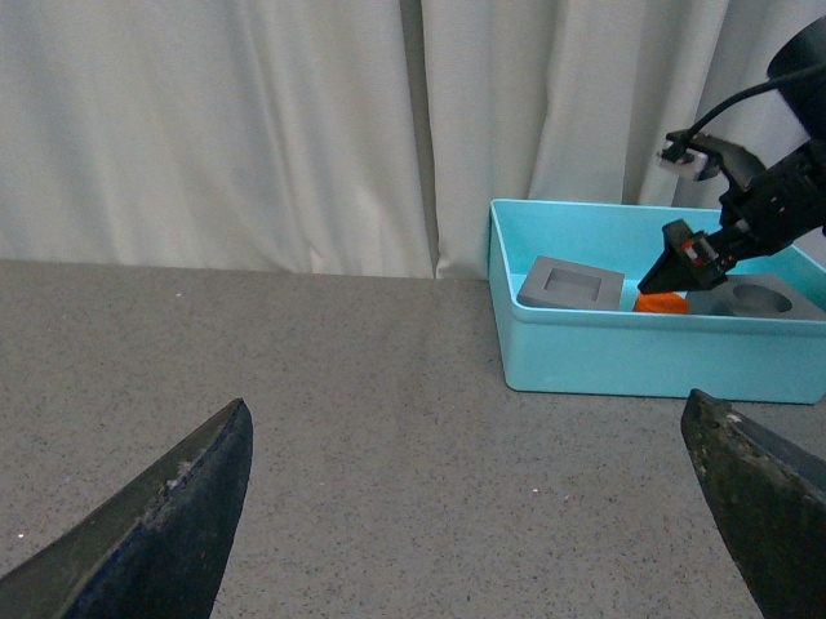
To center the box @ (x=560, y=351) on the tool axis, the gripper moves 121 mm right and 185 mm down.
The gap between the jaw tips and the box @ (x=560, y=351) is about 370 mm.
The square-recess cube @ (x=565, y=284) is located 442 mm from the end effector's fingertips.
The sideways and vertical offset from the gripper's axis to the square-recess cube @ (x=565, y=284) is 145 mm right and 163 mm down.
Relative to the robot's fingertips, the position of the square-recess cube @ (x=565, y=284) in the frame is higher.
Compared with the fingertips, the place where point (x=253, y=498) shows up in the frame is lower.
